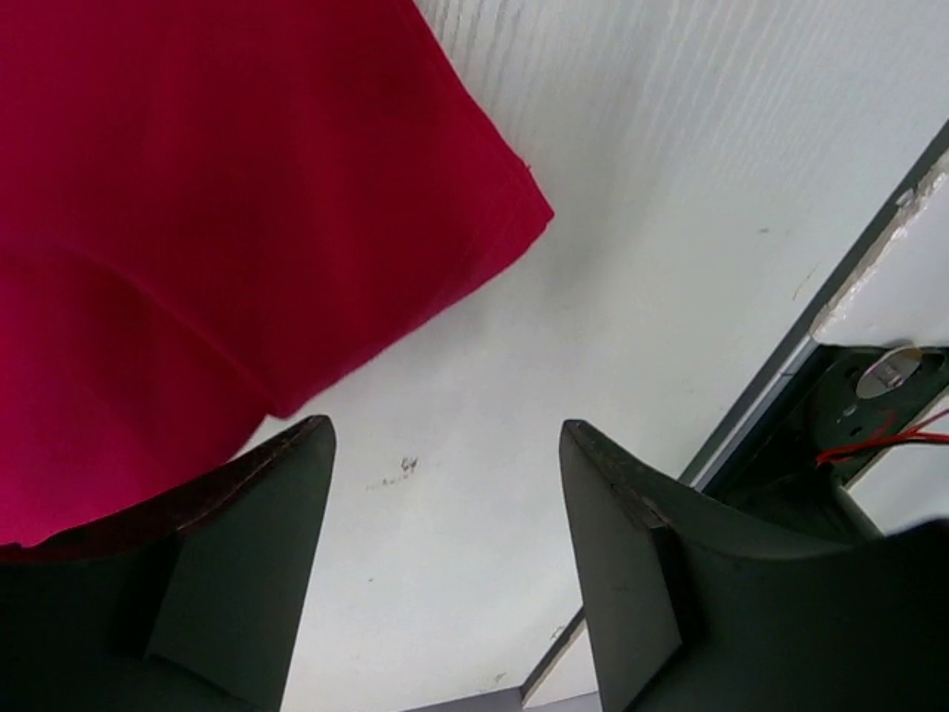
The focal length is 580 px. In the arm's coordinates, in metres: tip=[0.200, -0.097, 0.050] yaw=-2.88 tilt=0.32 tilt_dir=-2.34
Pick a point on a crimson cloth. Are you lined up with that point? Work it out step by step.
Crimson cloth: pixel (252, 186)
Spot straight below the gripper: (418, 345)
Offset right in the image ≈ -0.035 m
Offset up in the image ≈ 0.058 m
Image right, in the arm's axes = (cos(yaw), sin(yaw)) = (cos(-2.88), sin(-2.88)) = (-0.966, -0.259)
Image up, in the arm's axes = (-sin(yaw), cos(yaw)) = (0.259, -0.966)
Move = offset right × image right + offset up × image up = -0.035 × (-0.966, -0.259) + 0.058 × (0.259, -0.966) = (0.049, -0.047) m
Target = tip + move = (0.200, -0.097) + (0.049, -0.047) = (0.249, -0.144) m
Length of the move = √(0.049² + (-0.047)²) = 0.068 m
Lined up (within 0.02 m)? 0.068 ≥ 0.02, so no
